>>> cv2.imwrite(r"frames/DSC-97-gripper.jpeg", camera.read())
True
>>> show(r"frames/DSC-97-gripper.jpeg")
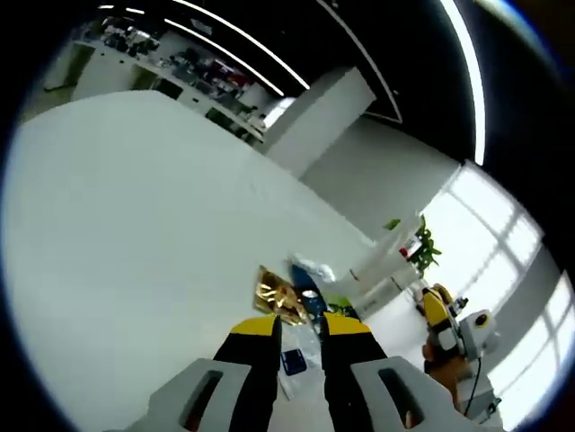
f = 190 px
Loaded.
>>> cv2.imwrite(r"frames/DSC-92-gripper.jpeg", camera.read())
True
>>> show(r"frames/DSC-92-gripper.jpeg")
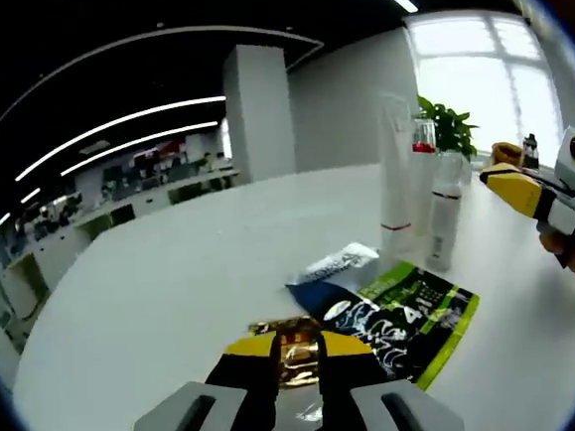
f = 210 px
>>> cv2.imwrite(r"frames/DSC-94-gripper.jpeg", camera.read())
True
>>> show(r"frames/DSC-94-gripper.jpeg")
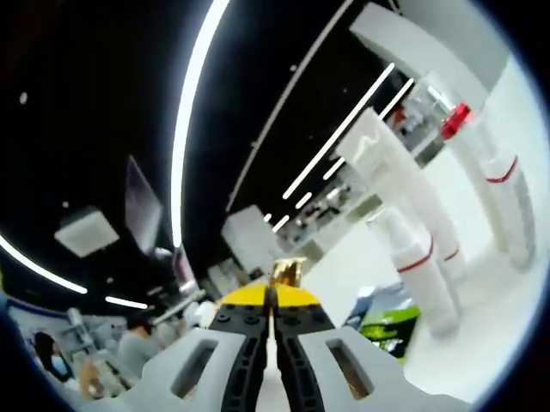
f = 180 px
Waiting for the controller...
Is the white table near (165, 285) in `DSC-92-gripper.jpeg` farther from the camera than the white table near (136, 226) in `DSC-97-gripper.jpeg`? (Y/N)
Y

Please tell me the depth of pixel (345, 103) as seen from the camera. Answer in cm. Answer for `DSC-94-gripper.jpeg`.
342.1 cm

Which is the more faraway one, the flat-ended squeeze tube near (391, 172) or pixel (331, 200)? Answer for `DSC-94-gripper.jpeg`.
Pixel (331, 200)

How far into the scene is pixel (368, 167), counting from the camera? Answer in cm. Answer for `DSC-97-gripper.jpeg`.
283.6 cm

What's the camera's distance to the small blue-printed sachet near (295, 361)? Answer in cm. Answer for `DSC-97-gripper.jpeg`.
12.7 cm

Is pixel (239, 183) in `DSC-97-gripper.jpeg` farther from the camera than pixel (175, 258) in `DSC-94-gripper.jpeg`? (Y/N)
N

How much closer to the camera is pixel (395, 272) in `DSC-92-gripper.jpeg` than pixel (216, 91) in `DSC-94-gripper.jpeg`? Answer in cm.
173.0 cm

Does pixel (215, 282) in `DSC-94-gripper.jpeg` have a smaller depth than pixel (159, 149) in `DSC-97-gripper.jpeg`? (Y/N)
N

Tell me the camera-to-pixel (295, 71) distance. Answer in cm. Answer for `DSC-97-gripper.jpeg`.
317.9 cm

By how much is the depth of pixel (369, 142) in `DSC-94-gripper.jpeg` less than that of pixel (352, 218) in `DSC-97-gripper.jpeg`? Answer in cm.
261.9 cm

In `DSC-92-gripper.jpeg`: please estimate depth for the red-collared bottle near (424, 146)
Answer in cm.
23.2 cm

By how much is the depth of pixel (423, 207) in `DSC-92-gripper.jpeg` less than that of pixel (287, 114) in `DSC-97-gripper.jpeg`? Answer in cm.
238.6 cm

